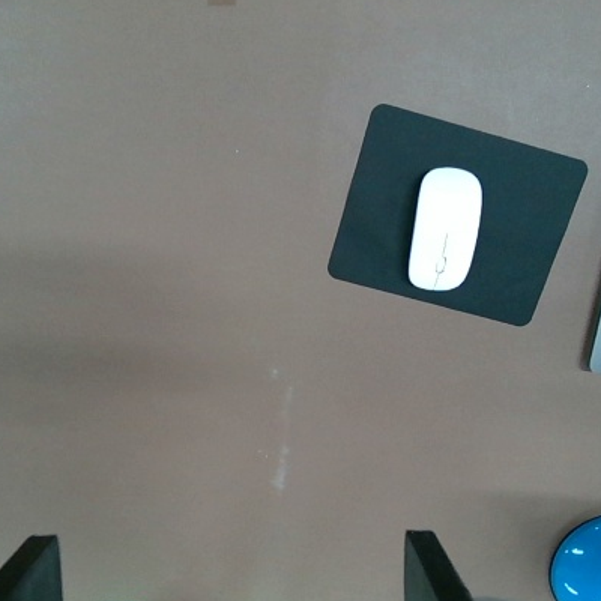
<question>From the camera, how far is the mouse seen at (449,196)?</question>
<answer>Approximately 52.0 cm.</answer>
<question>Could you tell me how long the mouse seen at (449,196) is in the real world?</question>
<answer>around 11.1 cm</answer>
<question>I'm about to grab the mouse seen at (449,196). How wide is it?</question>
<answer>About 5.7 cm across.</answer>
